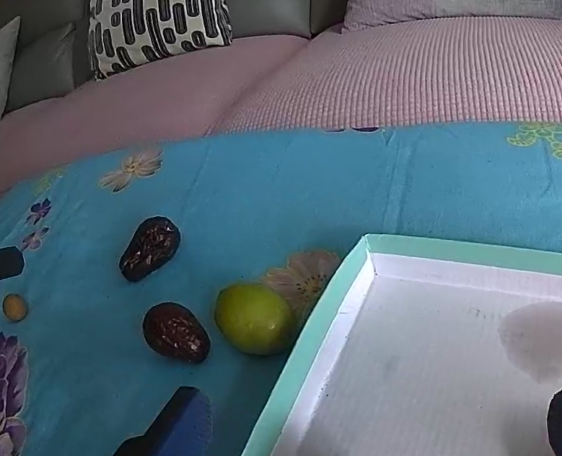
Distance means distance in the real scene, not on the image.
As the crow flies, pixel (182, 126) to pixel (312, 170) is 0.324 m.
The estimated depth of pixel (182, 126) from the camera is 0.634 m.
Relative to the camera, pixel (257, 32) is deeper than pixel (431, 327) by 0.768 m.
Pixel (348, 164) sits 0.373 m from the camera.
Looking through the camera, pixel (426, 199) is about 0.307 m away.
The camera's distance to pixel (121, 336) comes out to 0.290 m.
